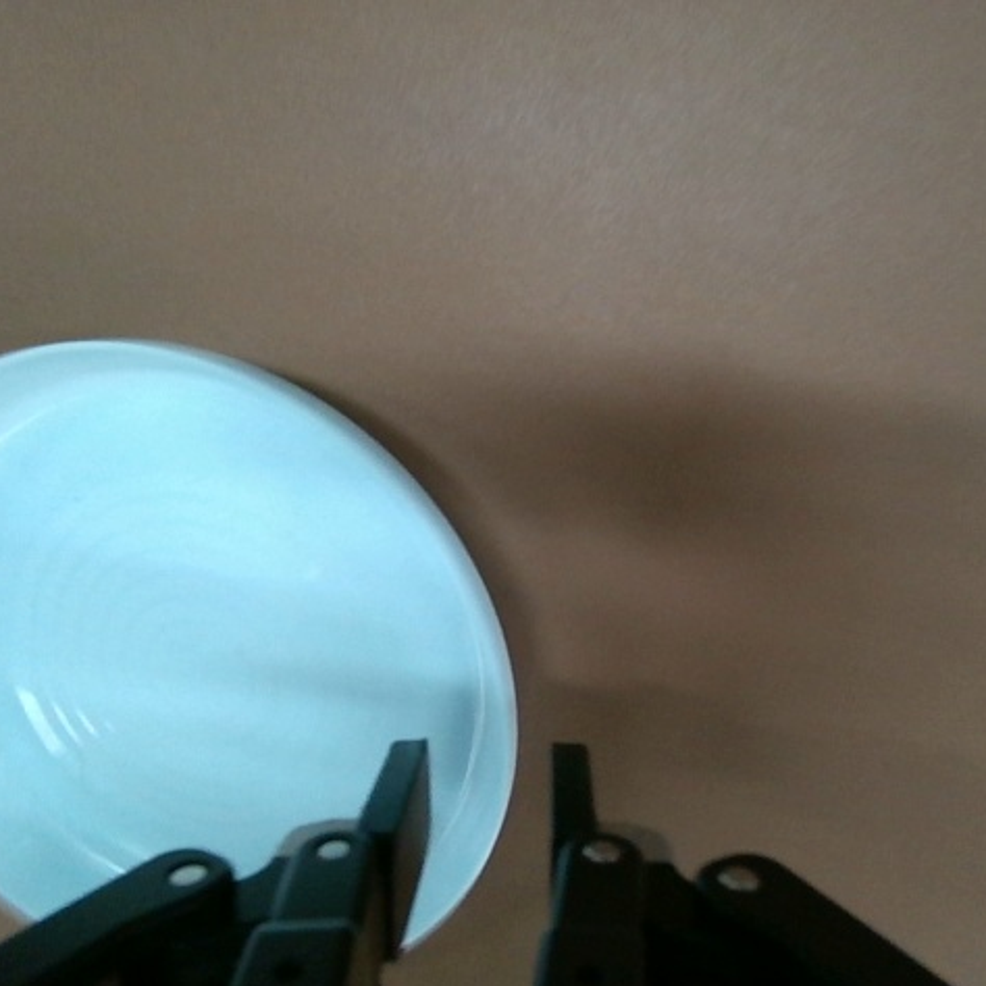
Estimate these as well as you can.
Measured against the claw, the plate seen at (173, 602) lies left.
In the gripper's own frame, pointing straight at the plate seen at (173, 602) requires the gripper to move up.
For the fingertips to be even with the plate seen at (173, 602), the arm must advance 6.0 cm.
